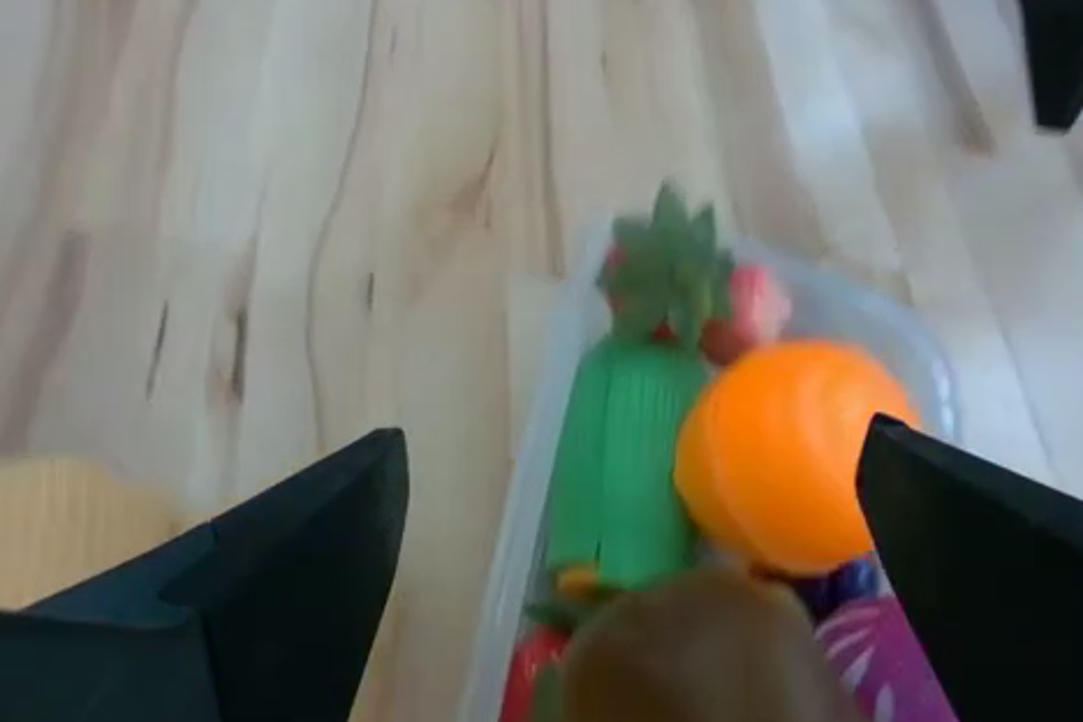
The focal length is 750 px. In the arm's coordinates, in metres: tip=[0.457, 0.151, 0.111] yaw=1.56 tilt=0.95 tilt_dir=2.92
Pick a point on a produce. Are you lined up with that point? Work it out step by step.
Produce: at (616, 519)
Where the gripper would land if lowered straight down: (482, 613)
Error right in the picture ≈ 0.021 m
Error up in the picture ≈ 0.012 m
Picture right, in the arm's axes = (cos(yaw), sin(yaw)) = (cos(1.56), sin(1.56)) = (0.011, 1.000)
Picture up, in the arm's axes = (-sin(yaw), cos(yaw)) = (-1.000, 0.011)
Move = error right × picture right + error up × picture up = 0.021 × (0.011, 1.000) + 0.012 × (-1.000, 0.011) = (-0.012, 0.021) m
New position = tip + move = (0.457, 0.151) + (-0.012, 0.021) = (0.445, 0.172) m
Distance to move = √((-0.012)² + 0.021²) = 0.024 m
Lined up (within 0.02 m)? 0.024 ≥ 0.02, so no
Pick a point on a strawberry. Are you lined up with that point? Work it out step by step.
Strawberry: at (755, 285)
Where the gripper would land if lowered straight down: (482, 613)
Error right in the picture ≈ 0.062 m
Error up in the picture ≈ 0.082 m
Picture right, in the arm's axes = (cos(yaw), sin(yaw)) = (cos(1.56), sin(1.56)) = (0.011, 1.000)
Picture up, in the arm's axes = (-sin(yaw), cos(yaw)) = (-1.000, 0.011)
Move = error right × picture right + error up × picture up = 0.062 × (0.011, 1.000) + 0.082 × (-1.000, 0.011) = (-0.081, 0.063) m
New position = tip + move = (0.457, 0.151) + (-0.081, 0.063) = (0.376, 0.214) m
Distance to move = √((-0.081)² + 0.063²) = 0.103 m
Lined up (within 0.02 m)? 0.103 ≥ 0.02, so no
